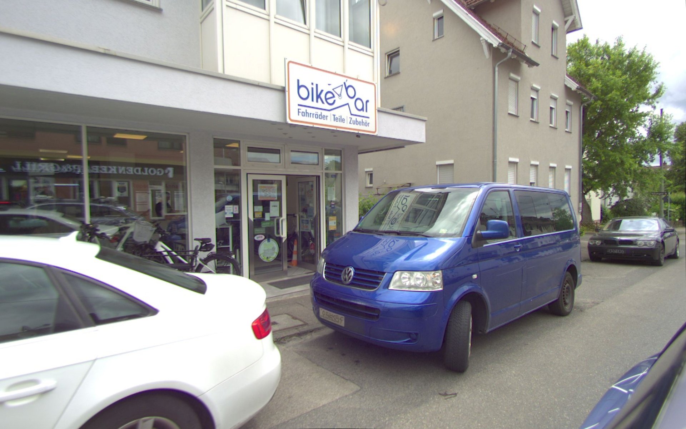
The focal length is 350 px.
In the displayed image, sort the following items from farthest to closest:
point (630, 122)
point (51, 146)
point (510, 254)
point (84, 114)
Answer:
point (630, 122) → point (51, 146) → point (84, 114) → point (510, 254)

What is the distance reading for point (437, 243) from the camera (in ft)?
11.4

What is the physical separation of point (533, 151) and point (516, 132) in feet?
5.49

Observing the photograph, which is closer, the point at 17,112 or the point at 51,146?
the point at 17,112

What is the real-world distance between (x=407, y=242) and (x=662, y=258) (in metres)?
11.4

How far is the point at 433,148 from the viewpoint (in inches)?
547

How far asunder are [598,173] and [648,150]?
16.8 ft

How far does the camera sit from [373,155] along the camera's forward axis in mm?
16483

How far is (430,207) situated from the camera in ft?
18.4

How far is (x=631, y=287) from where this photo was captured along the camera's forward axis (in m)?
7.33

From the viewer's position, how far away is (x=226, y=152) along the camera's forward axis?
10734mm

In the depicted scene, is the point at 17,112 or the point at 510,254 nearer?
the point at 510,254

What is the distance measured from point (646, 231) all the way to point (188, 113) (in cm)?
1310

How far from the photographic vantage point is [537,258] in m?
4.55

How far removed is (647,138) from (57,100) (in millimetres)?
35679

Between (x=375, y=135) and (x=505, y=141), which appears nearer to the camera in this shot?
(x=375, y=135)

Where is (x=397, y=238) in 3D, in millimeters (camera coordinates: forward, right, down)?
(3808, 630, 288)

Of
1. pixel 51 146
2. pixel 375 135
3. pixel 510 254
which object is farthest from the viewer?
pixel 51 146

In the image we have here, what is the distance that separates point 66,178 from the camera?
18290mm

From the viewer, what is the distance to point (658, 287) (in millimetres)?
7162

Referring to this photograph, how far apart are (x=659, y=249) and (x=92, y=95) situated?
14.0 m

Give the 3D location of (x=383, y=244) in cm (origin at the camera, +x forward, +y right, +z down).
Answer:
(378, 48, 35)

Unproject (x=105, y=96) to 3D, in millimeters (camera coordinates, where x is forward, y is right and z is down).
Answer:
(4066, -2668, -1254)
